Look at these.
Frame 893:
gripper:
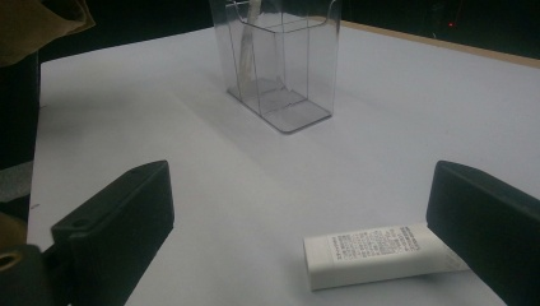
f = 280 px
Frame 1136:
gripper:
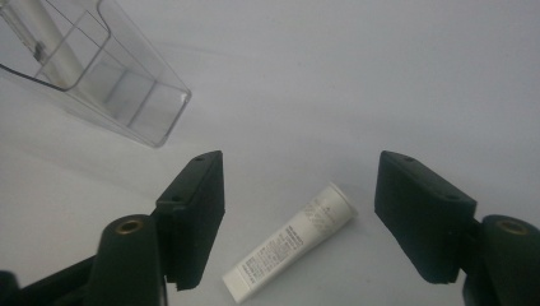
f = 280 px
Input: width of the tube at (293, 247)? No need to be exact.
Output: about 2 centimeters
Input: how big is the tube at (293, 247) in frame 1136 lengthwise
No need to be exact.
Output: about 9 centimeters
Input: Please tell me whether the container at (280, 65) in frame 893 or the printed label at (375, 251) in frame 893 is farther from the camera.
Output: the container
